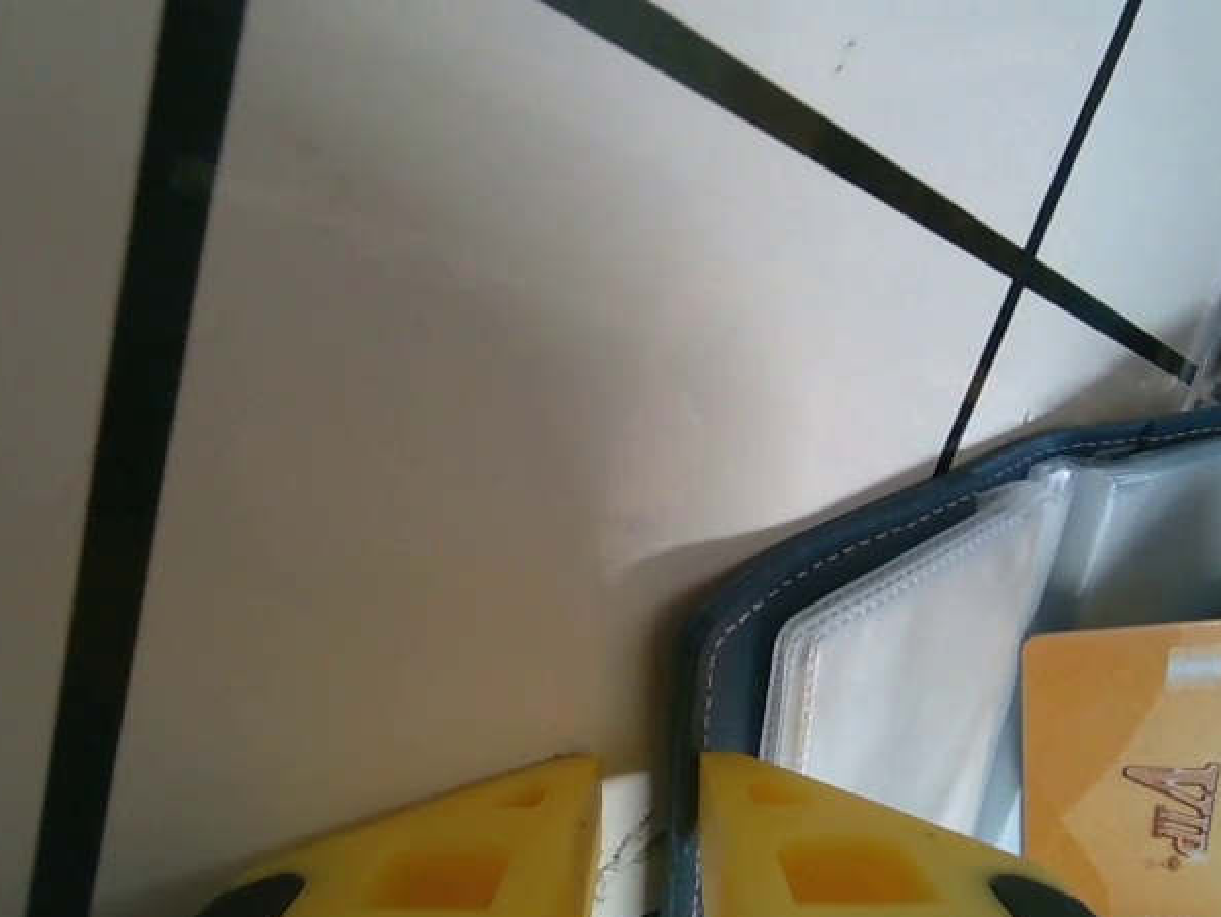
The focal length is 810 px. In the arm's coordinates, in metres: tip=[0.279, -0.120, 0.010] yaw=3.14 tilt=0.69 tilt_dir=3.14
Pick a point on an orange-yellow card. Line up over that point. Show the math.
Orange-yellow card: at (1158, 726)
Where the gripper would land: (629, 772)
Error right in the picture ≈ 0.093 m
Error up in the picture ≈ -0.026 m, ignoring height (the point only appears above the landing spot because of the viewpoint)
Picture right, in the arm's axes = (cos(yaw), sin(yaw)) = (cos(3.14), sin(3.14)) = (-1.000, 0.002)
Picture up, in the arm's axes = (-sin(yaw), cos(yaw)) = (-0.002, -1.000)
Move = error right * picture right + error up * picture up = 0.093 * (-1.000, 0.002) + (-0.026) * (-0.002, -1.000) = (-0.093, 0.026) m
Goal = tip + move = (0.279, -0.120) + (-0.093, 0.026) = (0.186, -0.094) m
Length of the move = sqrt((-0.093)^2 + 0.026^2) = 0.097 m
Already lined up (within 0.02 m)? 0.097 >= 0.02, so no
